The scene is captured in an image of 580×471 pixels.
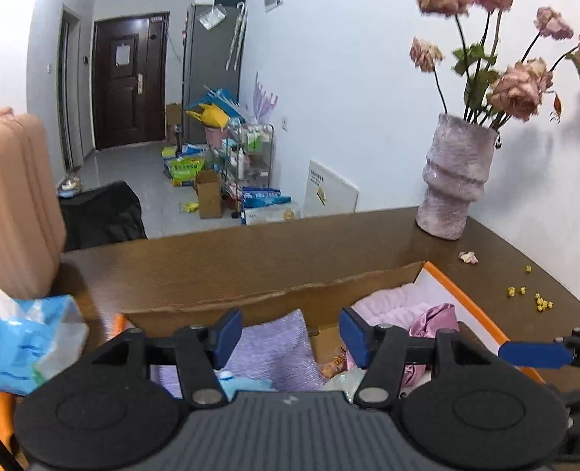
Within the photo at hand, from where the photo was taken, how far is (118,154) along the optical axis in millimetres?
3379

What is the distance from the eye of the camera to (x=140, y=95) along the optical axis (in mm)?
3455

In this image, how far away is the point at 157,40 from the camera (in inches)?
122.58

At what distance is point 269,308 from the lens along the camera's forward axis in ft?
0.84

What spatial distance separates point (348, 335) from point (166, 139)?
4.51 m

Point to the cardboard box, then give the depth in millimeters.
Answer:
[278, 294], 253 millimeters

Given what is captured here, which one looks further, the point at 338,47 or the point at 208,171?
the point at 208,171

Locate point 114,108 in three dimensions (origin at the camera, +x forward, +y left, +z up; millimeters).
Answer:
(3355, 2618, 1918)

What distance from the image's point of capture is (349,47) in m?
1.02

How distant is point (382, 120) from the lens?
0.95 m

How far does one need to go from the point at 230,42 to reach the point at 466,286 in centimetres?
281.6

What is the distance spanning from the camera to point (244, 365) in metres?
0.21

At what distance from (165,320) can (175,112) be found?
4.09m

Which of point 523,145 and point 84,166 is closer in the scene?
point 523,145

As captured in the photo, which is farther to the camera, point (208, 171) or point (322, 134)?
point (208, 171)

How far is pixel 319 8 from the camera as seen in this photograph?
1.12 metres

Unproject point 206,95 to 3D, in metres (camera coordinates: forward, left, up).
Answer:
(2.414, 0.799, 1.352)

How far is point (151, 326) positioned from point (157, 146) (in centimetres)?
417.0
